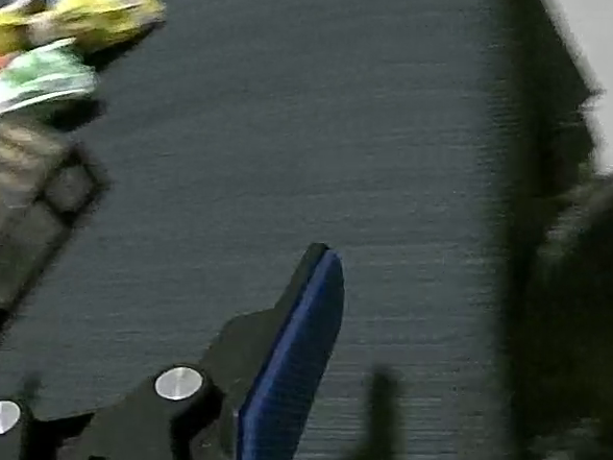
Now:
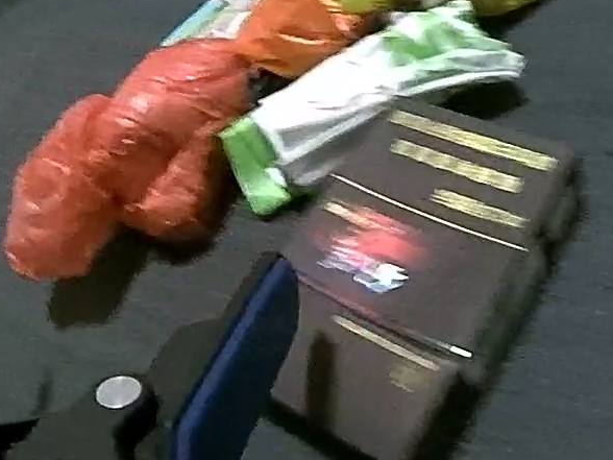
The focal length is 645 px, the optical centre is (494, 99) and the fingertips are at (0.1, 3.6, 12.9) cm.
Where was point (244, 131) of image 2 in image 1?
out of view
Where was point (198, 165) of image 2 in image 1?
out of view
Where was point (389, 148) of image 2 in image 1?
out of view
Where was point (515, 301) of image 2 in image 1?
[18, 251]
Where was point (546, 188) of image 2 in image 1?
[44, 166]
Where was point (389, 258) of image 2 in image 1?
out of view
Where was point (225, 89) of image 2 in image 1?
out of view
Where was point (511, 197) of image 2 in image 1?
[26, 173]
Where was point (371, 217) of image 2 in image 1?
out of view
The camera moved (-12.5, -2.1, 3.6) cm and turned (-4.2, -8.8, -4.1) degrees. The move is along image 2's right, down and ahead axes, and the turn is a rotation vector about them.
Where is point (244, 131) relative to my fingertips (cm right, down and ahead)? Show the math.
In image 1: out of view, so can't triangulate
Depth ≈ 17.4 cm
Right of the camera ≈ -7.1 cm
Down from the camera ≈ 0.9 cm
From the fingertips = (right, down, depth) - fingertips = (-7.1, 0.9, 17.4) - (0.1, 3.6, 12.9) = (-7.2, -2.7, 4.5) cm
Between the fingers? no
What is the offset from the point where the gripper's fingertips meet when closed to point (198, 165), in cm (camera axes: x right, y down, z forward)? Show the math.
In image 1: out of view, so can't triangulate
Depth ≈ 17.1 cm
Right of the camera ≈ -8.5 cm
Down from the camera ≈ 1.9 cm
From the fingertips = (right, down, depth) - fingertips = (-8.5, 1.9, 17.1) - (0.1, 3.6, 12.9) = (-8.6, -1.7, 4.2) cm
Between the fingers? no
